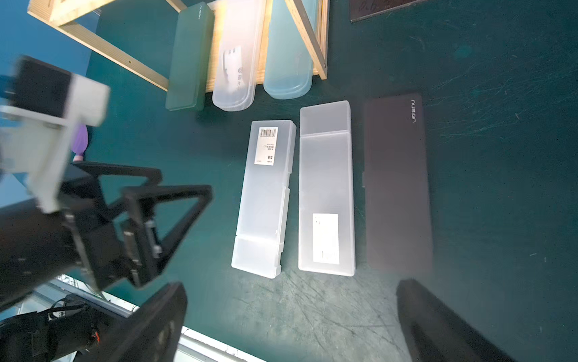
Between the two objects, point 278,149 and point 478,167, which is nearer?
point 478,167

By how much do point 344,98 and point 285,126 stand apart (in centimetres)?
9.7

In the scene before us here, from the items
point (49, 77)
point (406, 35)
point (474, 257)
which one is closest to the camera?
point (49, 77)

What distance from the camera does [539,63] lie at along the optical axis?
25.7 centimetres

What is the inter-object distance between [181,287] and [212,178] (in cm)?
32.9

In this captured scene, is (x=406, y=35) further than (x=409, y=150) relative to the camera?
Yes

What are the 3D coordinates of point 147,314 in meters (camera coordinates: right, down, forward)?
(-0.046, 0.040, 0.074)

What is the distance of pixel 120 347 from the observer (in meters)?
0.062

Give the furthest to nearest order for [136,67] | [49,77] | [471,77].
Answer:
1. [136,67]
2. [471,77]
3. [49,77]

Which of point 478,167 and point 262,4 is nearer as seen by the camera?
point 478,167

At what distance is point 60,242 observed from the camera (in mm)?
154

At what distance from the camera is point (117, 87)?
1.854 feet

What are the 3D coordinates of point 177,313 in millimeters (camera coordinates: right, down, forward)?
(-45, 49, 93)

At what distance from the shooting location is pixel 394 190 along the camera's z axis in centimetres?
27.8

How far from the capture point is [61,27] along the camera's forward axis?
0.879 ft

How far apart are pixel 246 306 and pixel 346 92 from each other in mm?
334

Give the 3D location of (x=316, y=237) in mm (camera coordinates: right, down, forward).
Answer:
(36, 68, 301)

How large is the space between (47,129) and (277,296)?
11.79 inches

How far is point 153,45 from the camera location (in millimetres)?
535

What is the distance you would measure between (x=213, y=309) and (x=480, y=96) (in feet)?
1.517

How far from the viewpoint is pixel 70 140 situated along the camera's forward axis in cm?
14.9

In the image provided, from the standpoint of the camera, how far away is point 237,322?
351 millimetres

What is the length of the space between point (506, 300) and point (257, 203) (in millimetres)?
301
